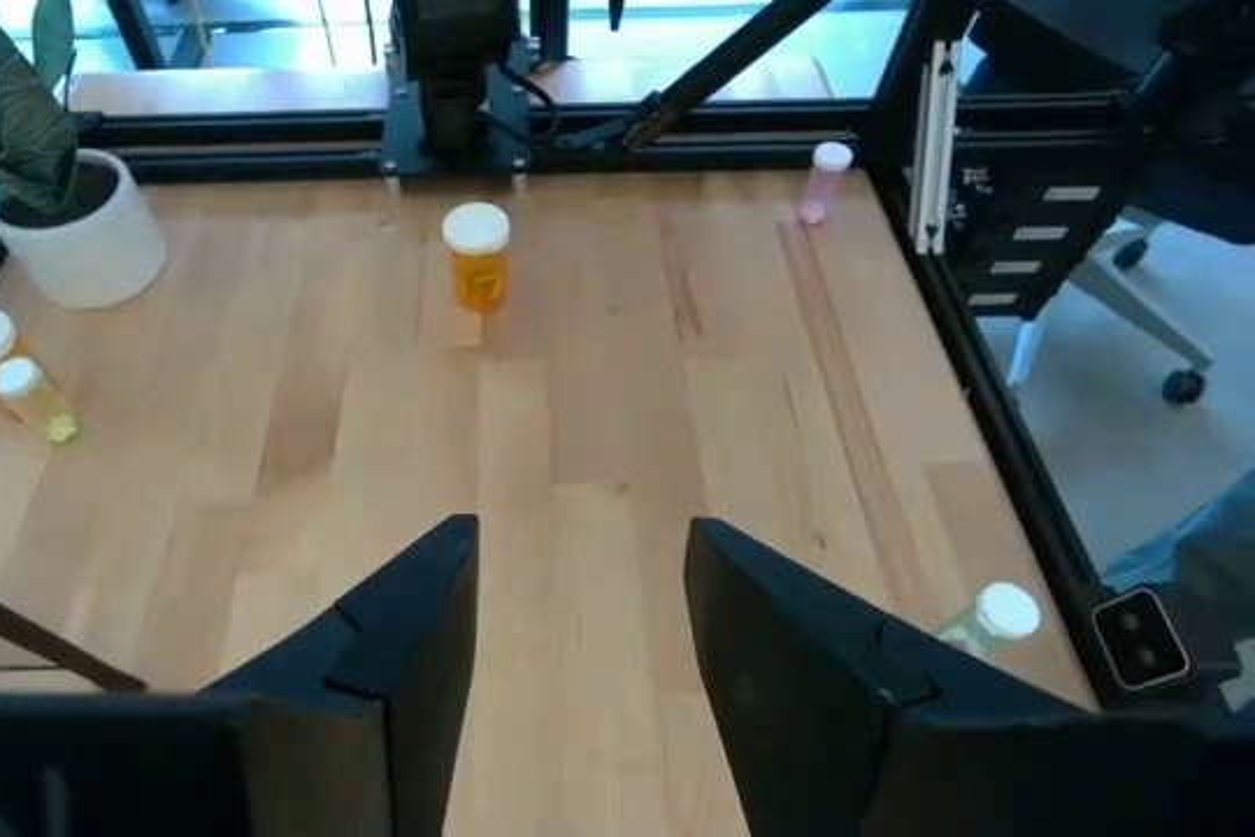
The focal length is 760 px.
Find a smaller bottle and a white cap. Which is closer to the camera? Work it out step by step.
Smaller bottle: pixel (24, 387), depth ~ 44.7 cm
White cap: pixel (477, 224), depth ~ 51.0 cm
Comparison: 44.7 < 51.0
Answer: smaller bottle
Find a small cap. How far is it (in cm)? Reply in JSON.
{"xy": [1009, 617], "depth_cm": 35.6}
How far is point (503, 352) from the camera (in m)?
0.535
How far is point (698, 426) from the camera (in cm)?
49.7
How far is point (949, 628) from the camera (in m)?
0.402
